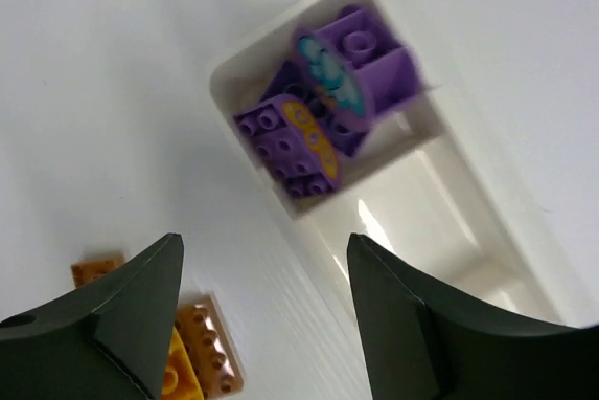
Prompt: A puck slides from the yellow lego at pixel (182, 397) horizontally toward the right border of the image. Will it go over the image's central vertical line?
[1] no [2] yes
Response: 2

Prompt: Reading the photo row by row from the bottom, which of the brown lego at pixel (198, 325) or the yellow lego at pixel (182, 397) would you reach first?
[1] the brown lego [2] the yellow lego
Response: 2

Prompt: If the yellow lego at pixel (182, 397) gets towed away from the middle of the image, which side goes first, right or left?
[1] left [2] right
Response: 1

